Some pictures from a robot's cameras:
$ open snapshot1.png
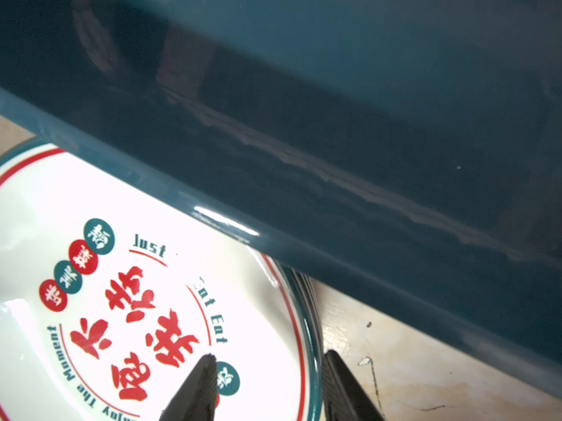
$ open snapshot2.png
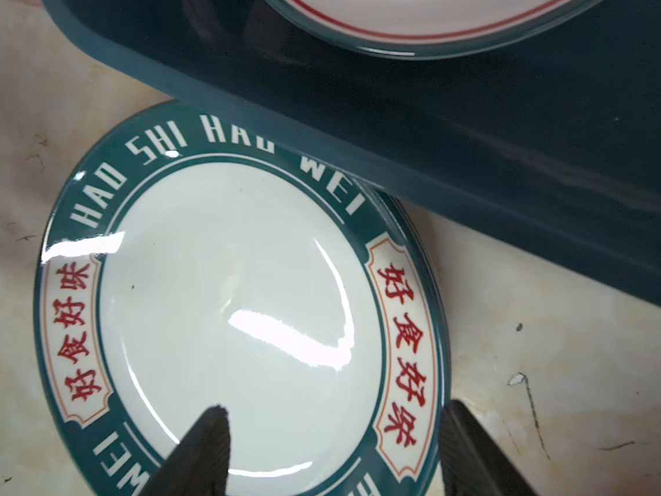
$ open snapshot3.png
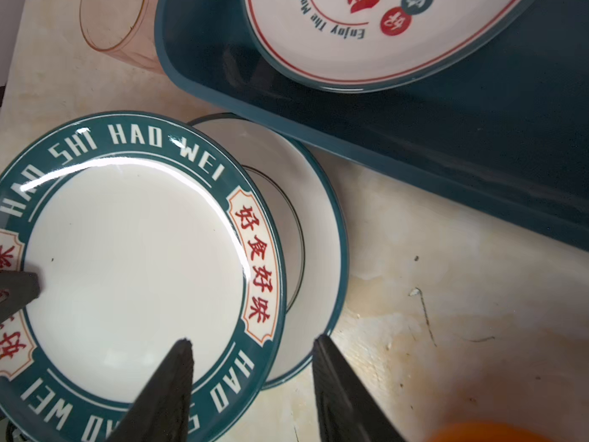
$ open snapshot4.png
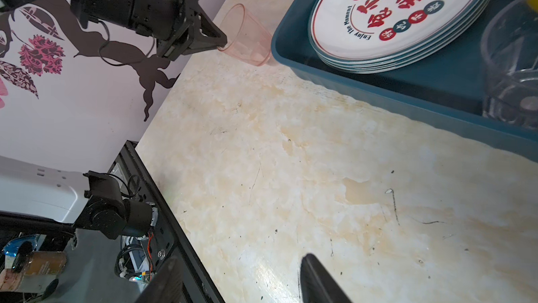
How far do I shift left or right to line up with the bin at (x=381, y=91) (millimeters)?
Right 141 mm.
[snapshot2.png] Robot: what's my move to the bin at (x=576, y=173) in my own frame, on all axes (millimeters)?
Right 95 mm, up 29 mm, forward 76 mm.
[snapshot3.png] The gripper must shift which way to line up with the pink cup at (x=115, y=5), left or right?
Left.
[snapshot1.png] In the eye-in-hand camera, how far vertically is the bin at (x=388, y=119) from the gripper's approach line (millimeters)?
Up 72 mm.
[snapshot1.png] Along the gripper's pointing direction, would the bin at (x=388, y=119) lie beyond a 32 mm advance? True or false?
True.
